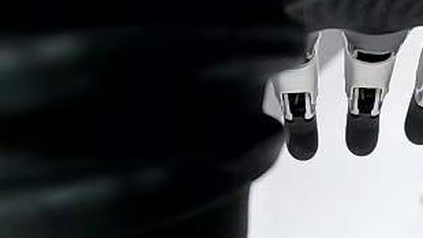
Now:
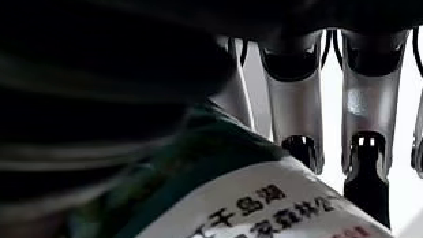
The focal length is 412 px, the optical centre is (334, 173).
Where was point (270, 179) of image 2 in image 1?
moved
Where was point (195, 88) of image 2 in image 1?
on the gripper
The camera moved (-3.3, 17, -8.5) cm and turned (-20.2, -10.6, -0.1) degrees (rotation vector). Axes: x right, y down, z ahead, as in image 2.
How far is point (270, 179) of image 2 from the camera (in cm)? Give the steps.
Same point in image 1: it moved, so can't triangulate
Estimated depth ≈ 7.3 cm
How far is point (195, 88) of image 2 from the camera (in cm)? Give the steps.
Same point in image 1: it moves with the camera, so can't triangulate
Estimated depth ≈ 5.8 cm
